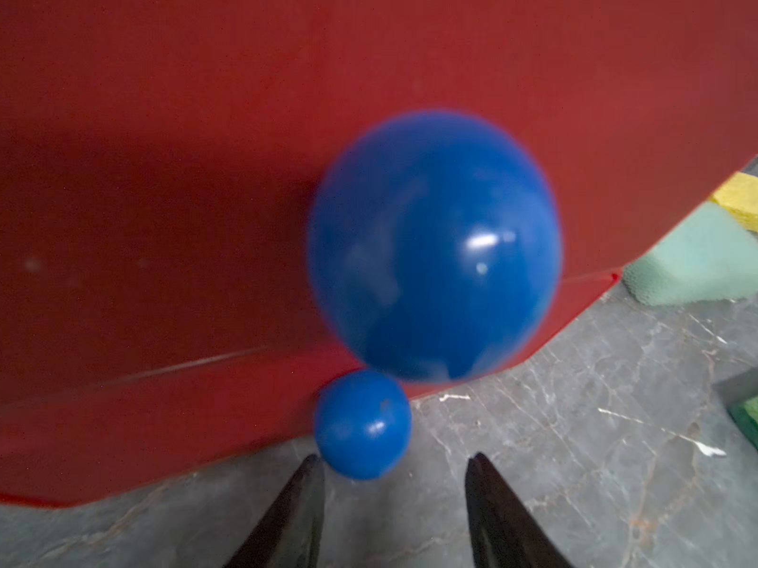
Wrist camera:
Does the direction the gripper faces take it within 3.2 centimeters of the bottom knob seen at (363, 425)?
yes
